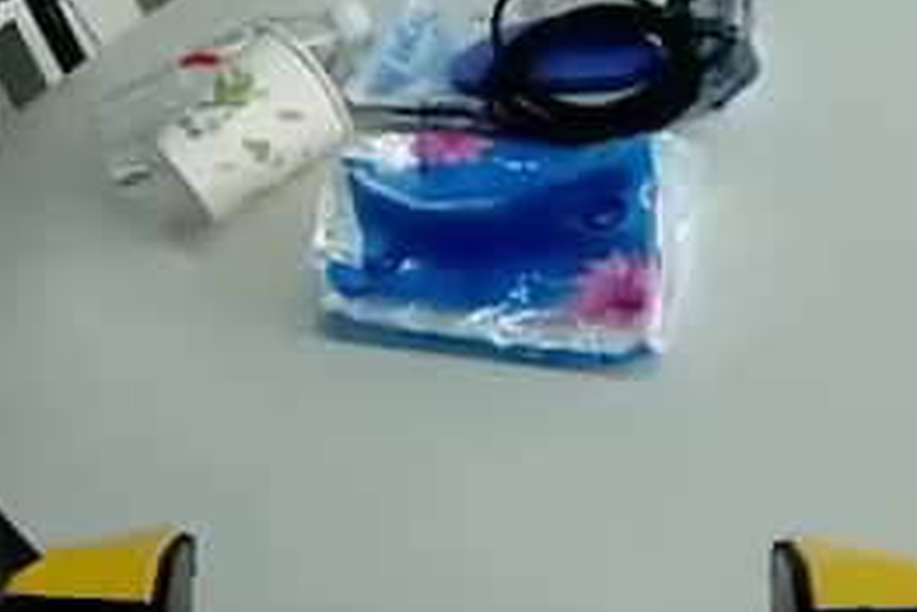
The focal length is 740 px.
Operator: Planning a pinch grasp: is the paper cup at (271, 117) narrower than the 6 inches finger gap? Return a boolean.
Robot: True
